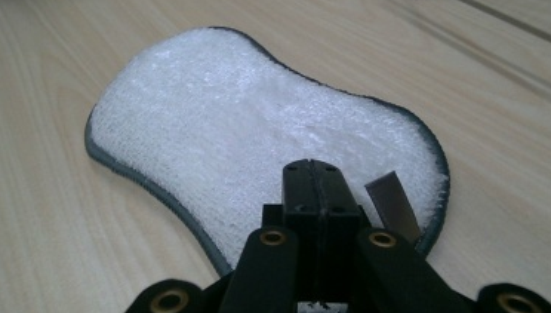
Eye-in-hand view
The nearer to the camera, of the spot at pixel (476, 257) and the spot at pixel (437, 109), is the spot at pixel (476, 257).
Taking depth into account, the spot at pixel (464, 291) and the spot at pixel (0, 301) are 17.7 cm apart.
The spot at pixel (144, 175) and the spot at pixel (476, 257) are 13.7 cm apart.
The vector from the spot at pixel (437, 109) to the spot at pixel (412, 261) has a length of 11.1 cm.
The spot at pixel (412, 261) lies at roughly 6.1 cm from the camera.
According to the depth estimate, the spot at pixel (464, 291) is 11.0 cm from the camera.
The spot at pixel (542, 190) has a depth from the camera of 12.5 cm.
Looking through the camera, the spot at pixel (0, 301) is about 12.8 cm away.
